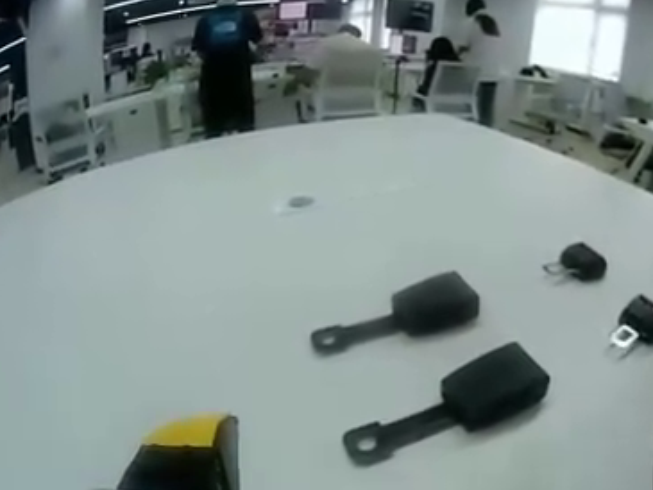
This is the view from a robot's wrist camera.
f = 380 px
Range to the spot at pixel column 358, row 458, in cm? 23.1 cm.
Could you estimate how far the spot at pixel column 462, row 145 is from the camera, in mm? 887 mm.
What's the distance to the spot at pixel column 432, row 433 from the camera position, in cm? 24.1 cm.
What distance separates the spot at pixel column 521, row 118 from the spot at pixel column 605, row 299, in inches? 173.4 in.
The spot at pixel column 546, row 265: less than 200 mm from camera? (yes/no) No.
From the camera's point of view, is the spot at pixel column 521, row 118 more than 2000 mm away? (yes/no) Yes.
